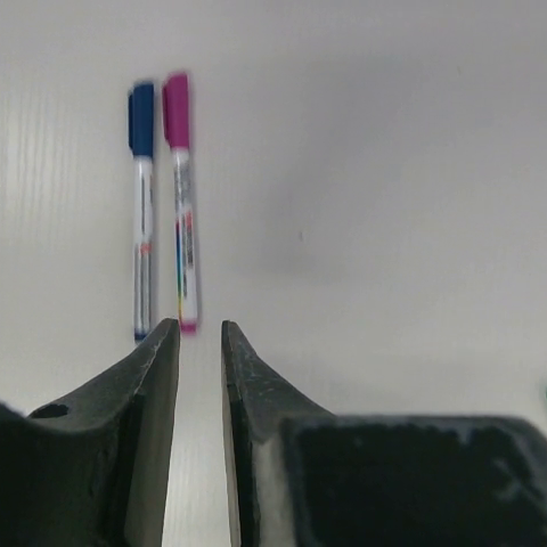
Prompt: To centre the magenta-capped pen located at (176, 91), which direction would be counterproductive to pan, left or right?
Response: right

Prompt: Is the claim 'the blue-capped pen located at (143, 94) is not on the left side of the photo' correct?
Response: no

